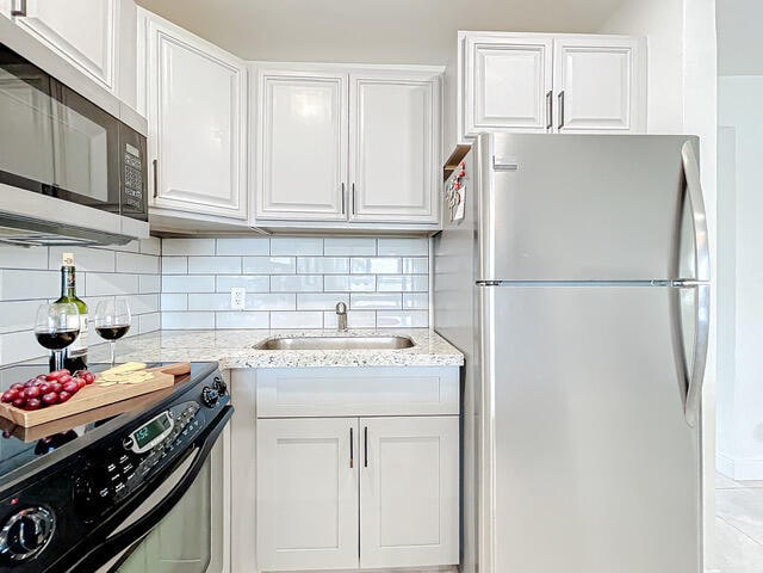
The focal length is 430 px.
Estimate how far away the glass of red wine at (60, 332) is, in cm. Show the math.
Edges: (55, 302), (55, 370)
Actual span ≈ 17.5 cm
Span in the image = 370 - 302 = 68 px
Distance = focal length × actual span / span in the image = 430 × 17.5 / 68 = 110.7 cm
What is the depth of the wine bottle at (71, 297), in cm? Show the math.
Edges: (65, 252), (80, 370)
Actual span ≈ 33.8 cm
Span in the image = √((80 - 65)² + (370 - 252)²) = 119 px
Distance = focal length × actual span / span in the image = 430 × 33.8 / 119 = 122.1 cm
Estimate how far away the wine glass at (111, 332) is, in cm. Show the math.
Edges: (112, 297), (112, 365)
Actual span ≈ 20.2 cm
Span in the image = 365 - 297 = 68 px
Distance = focal length × actual span / span in the image = 430 × 20.2 / 68 = 127.7 cm
